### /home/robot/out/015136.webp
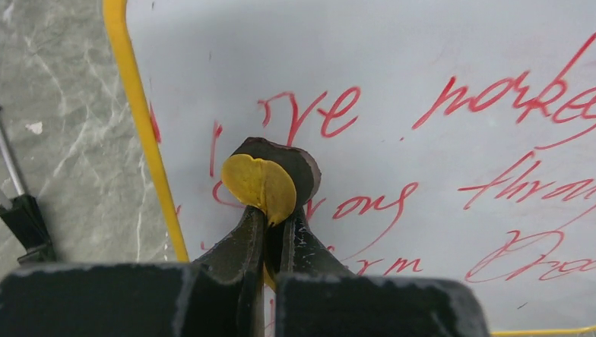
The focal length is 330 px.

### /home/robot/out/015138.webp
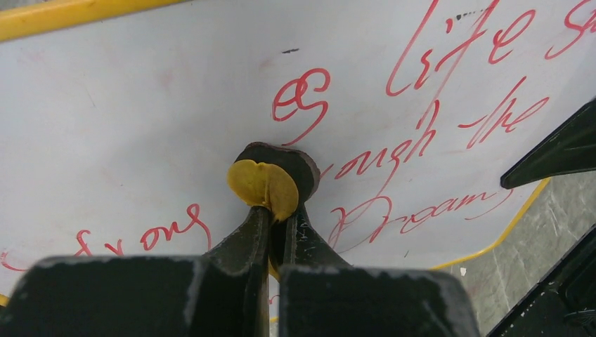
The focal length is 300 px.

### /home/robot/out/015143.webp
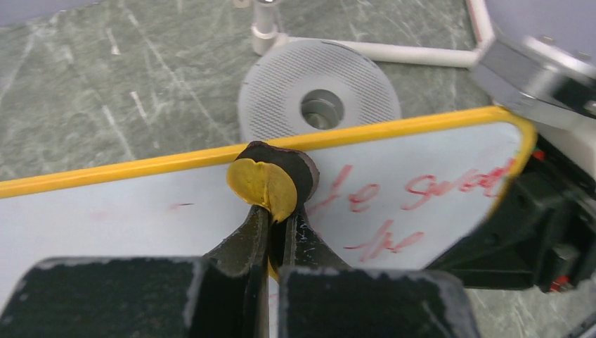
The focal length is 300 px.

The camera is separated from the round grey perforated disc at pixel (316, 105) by 388 millimeters.
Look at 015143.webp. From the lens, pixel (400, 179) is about 158 millimeters away.
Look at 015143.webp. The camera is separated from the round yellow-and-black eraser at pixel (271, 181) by 117 millimeters.
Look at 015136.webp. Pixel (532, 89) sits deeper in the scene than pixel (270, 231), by 24 millimeters.
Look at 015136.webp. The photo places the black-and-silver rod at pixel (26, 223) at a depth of 228 millimeters.
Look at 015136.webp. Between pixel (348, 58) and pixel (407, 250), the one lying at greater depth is pixel (407, 250).
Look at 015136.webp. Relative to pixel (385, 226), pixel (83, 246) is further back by 87 millimeters.
